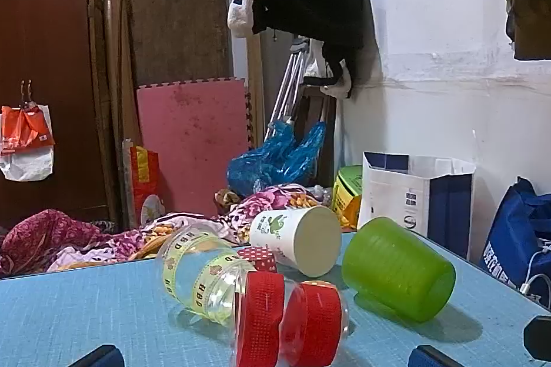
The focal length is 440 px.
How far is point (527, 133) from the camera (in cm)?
77.7
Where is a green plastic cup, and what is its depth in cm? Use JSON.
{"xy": [398, 270], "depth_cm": 35.2}
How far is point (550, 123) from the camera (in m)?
0.70
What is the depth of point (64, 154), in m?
2.32
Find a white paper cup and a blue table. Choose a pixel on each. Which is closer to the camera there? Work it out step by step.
White paper cup: at (301, 238), depth ≈ 42.8 cm
Blue table: at (42, 326), depth ≈ 36.2 cm
Depths: 36.2 < 42.8
Closer: blue table
